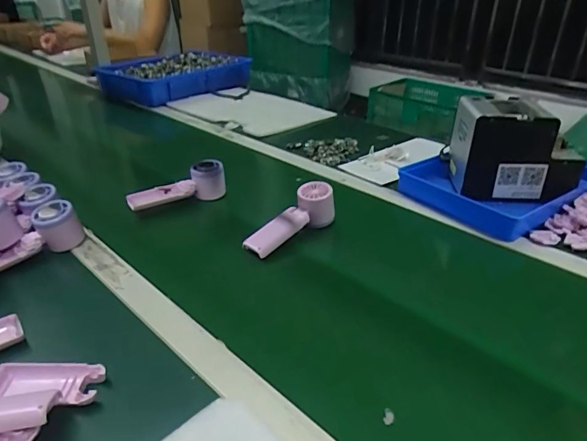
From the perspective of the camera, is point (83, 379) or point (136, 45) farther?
point (136, 45)

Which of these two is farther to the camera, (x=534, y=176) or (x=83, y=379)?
(x=534, y=176)

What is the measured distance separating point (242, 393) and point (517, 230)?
0.47m

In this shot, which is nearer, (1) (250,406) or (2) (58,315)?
(1) (250,406)

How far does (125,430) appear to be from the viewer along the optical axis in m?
0.40

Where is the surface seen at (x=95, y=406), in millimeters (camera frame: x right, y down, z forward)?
(-184, 172, 412)

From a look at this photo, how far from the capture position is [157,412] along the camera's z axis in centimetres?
40.8

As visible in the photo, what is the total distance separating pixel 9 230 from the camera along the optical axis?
0.61 metres

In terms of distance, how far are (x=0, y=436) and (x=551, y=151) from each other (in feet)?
2.55

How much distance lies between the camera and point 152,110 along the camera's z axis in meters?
1.35

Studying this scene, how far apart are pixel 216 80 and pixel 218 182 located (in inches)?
28.17

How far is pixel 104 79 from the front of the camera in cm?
153.8

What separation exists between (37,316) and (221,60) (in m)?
1.28

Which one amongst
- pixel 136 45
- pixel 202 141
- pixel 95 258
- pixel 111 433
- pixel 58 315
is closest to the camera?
pixel 111 433

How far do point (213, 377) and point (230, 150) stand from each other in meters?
0.73

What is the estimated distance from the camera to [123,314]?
53.1 centimetres

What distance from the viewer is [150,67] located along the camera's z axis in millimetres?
1481

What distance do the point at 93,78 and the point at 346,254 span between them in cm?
132.8

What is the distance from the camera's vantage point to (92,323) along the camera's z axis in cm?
53.5

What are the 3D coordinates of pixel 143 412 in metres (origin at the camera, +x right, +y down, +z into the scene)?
(-0.139, 0.177, 0.411)

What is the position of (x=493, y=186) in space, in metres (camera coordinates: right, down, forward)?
(0.330, -0.056, 0.734)

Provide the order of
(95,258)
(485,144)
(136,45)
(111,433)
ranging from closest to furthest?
(111,433), (95,258), (485,144), (136,45)

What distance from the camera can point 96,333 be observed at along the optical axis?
1.712ft
